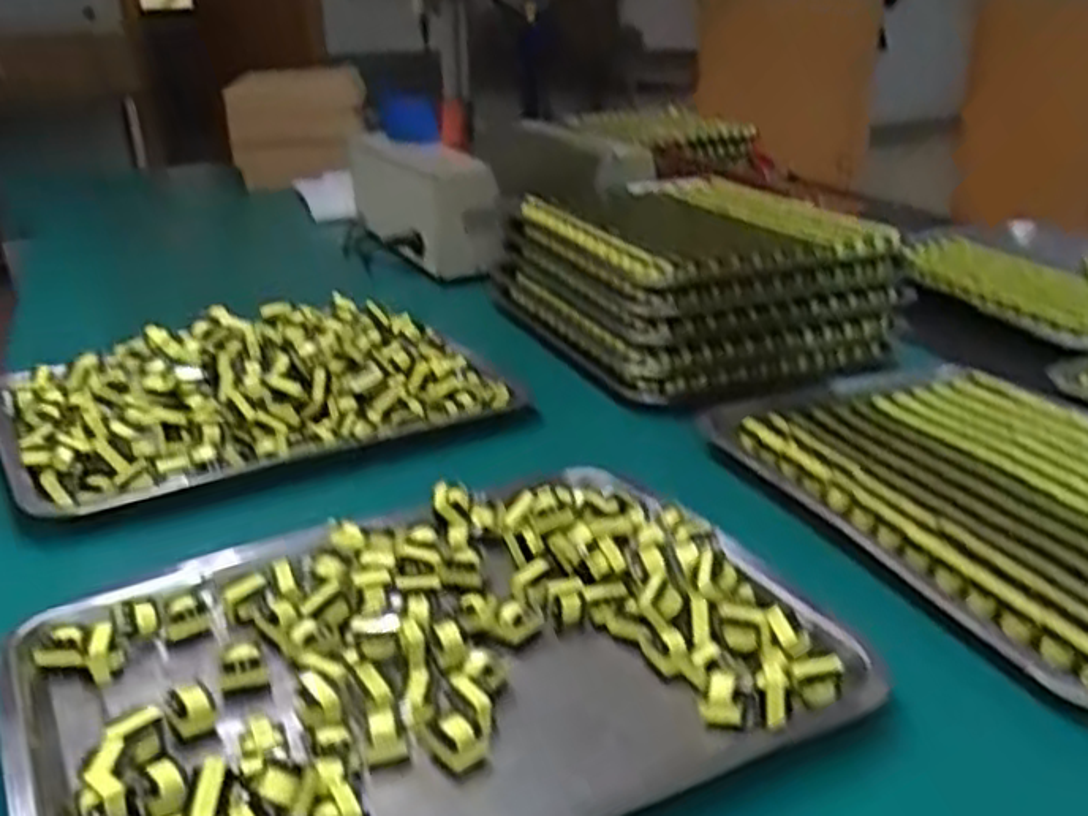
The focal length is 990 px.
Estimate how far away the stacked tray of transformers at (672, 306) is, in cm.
100.7
